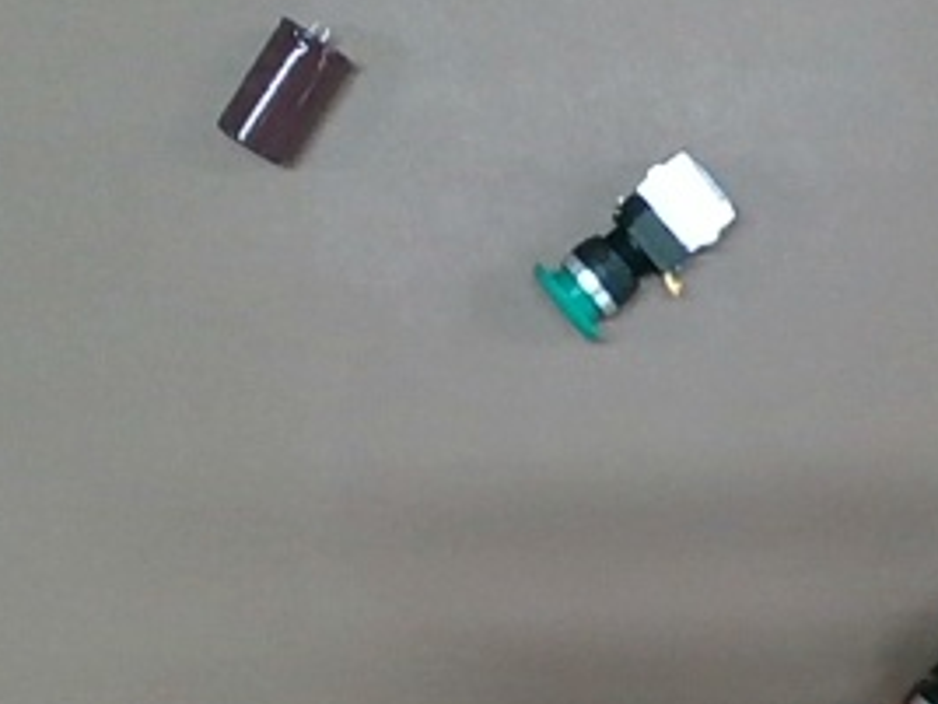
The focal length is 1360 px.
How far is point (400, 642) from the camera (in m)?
0.566
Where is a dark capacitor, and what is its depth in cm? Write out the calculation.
Position in the image: (299, 68)
Opposite edges: (249, 150), (327, 30)
Size in the image = sqrt((327 - 249)^2 + (150 - 30)^2) = 143 px
Physical size: about 5.6 cm
Depth = focal length * physical size / size in the image = 1360 * 5.6 / 143 = 53.3 cm
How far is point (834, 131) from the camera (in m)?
0.543
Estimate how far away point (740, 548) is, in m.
0.558
